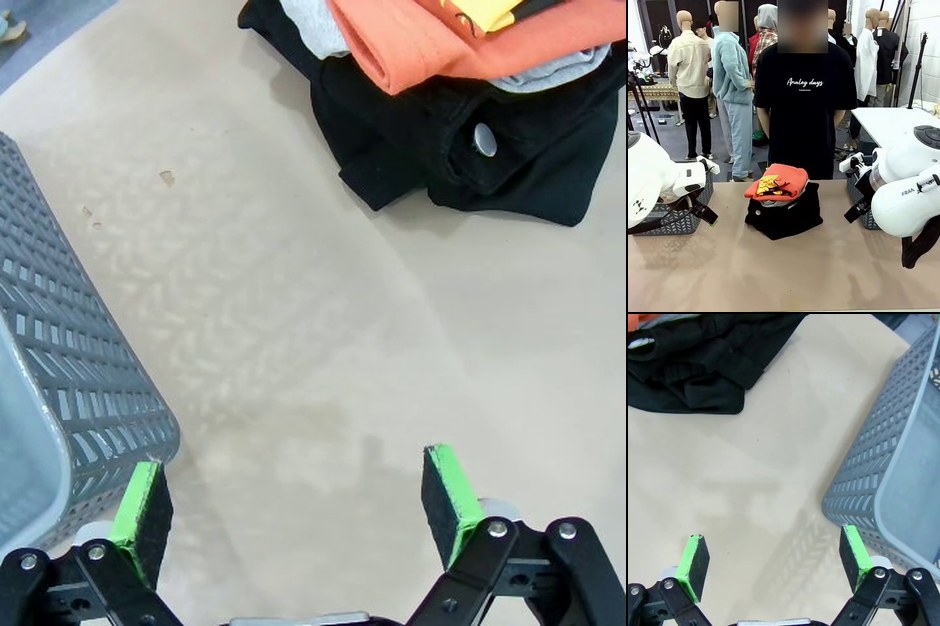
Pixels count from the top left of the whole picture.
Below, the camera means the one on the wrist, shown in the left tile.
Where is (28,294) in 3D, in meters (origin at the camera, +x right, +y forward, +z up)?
(-0.120, 0.175, 0.008)

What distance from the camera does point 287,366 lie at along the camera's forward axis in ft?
0.829

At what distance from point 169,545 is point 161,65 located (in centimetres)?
31.9

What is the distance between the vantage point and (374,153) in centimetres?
23.6

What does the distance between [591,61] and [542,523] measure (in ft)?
0.775

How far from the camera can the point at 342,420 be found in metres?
0.246

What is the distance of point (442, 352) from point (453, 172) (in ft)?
0.321

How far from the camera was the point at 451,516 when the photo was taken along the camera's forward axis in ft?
0.341

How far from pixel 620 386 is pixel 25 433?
36.5 centimetres

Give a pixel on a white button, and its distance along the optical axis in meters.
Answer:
[483, 137], 0.193 meters

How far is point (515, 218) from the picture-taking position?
254 millimetres

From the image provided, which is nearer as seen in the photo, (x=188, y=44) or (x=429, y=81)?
(x=429, y=81)

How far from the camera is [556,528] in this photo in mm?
88

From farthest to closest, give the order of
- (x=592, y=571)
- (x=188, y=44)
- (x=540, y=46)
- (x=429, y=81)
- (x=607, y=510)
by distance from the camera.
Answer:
(x=188, y=44)
(x=607, y=510)
(x=429, y=81)
(x=540, y=46)
(x=592, y=571)

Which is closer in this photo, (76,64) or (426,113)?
(426,113)

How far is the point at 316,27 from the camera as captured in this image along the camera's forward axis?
0.602 ft

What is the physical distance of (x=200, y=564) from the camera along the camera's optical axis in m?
0.239

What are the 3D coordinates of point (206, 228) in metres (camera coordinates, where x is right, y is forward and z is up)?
(-0.062, 0.269, 0.050)
